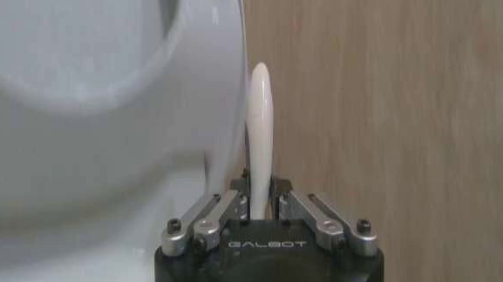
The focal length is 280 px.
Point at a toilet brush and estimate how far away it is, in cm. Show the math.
Location: (259, 138)
Edges: (248, 141), (273, 141)
Size in the image = 273 - 248 = 25 px
Actual size ~ 1.9 cm
Depth = focal length * actual size / size in the image = 280 * 1.9 / 25 = 21.3 cm
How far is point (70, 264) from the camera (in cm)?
23.7
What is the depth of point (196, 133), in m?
0.308
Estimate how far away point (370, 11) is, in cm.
51.7
